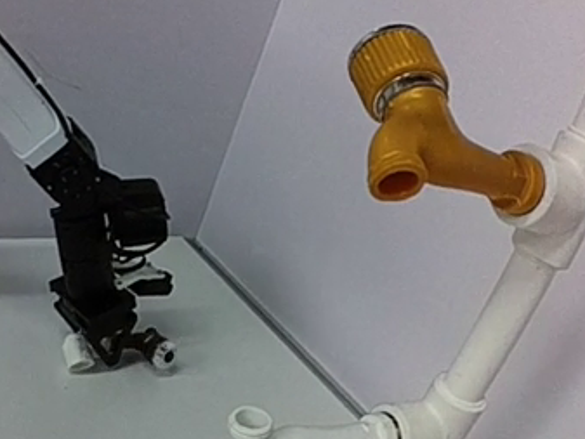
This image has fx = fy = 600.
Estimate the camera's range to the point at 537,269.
27.9 cm, roughly.

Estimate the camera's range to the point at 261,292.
102.9 cm, roughly.

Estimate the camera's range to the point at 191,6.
92.4 cm, roughly.

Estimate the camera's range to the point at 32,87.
51.2 cm, roughly.

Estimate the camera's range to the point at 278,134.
102.5 cm, roughly.

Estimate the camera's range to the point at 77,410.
61.1 cm, roughly.

